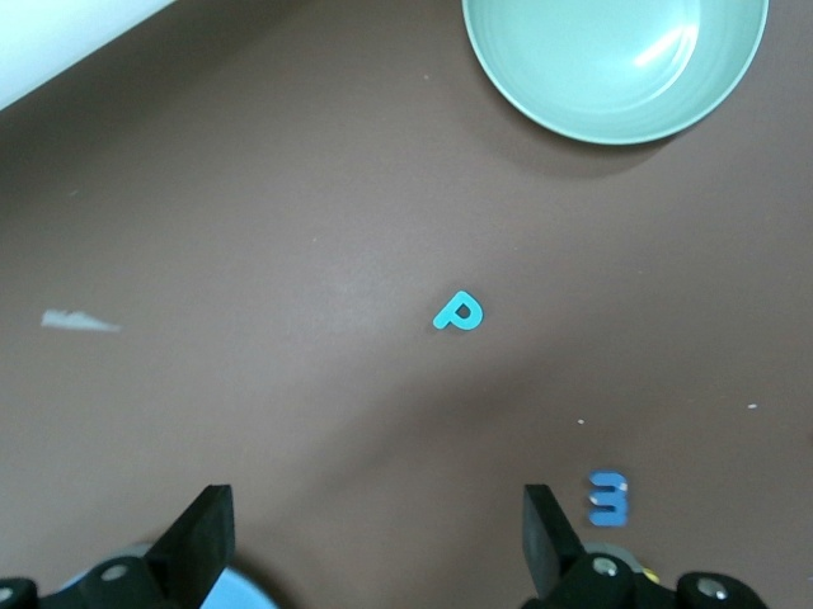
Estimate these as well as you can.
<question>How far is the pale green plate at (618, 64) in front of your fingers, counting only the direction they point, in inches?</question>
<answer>7.8in.</answer>
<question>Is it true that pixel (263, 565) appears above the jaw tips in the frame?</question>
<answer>No.</answer>
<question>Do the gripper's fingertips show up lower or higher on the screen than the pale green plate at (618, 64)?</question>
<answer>Lower.</answer>
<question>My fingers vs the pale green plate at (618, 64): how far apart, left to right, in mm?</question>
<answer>156mm right.</answer>
